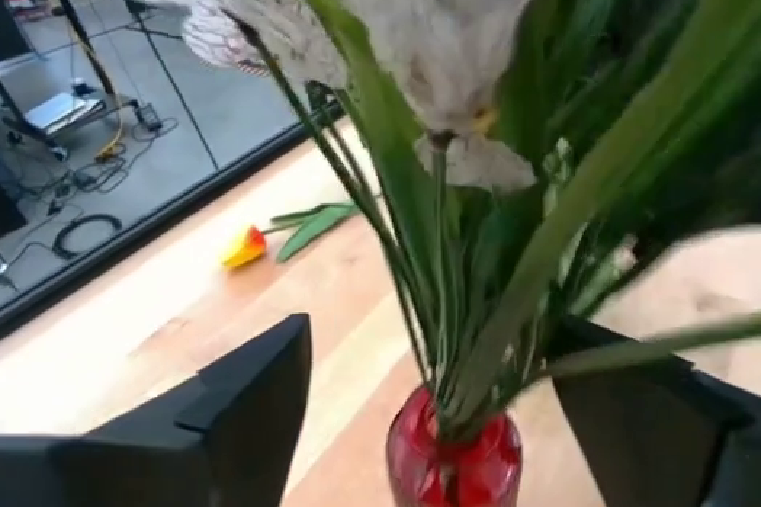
Q: Are the gripper and the leaf seen at (327,220) aligned to within 50 mm? Reply YES or NO.
A: NO.
